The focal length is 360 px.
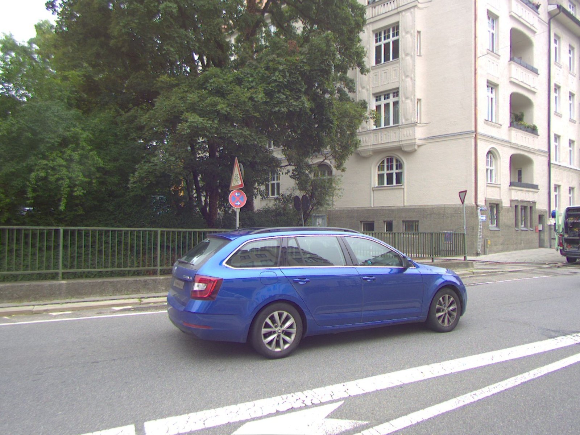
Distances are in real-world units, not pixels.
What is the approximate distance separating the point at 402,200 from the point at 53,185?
61.4 feet

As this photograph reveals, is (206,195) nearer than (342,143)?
No

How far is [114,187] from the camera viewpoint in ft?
41.5

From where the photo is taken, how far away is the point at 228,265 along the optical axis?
392cm

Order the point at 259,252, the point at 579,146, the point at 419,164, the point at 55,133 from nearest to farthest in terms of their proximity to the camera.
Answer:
the point at 259,252, the point at 55,133, the point at 419,164, the point at 579,146

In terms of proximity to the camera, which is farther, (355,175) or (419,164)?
(355,175)

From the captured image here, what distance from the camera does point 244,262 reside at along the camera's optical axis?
3.98 meters

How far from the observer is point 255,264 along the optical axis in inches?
159

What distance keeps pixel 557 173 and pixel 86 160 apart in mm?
31607

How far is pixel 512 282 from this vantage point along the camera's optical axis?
9958 mm

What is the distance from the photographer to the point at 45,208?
11.4 m

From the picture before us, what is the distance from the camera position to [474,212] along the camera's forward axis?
20.7 metres

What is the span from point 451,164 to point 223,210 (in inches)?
532

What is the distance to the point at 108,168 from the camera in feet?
44.3

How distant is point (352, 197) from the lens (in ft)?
81.1

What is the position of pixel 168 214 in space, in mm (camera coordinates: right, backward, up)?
(-4750, -13666, 97)

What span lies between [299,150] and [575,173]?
2871 cm

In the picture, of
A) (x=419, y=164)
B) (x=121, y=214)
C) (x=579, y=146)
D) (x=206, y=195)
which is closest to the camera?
(x=121, y=214)

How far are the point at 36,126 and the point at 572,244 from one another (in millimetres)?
21759

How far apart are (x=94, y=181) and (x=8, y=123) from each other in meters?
3.64

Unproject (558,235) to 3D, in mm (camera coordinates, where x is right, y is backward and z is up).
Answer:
(12356, -17229, -804)

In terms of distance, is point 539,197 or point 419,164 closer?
point 419,164

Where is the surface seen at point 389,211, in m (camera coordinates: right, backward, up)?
(6.32, -23.10, 0.39)
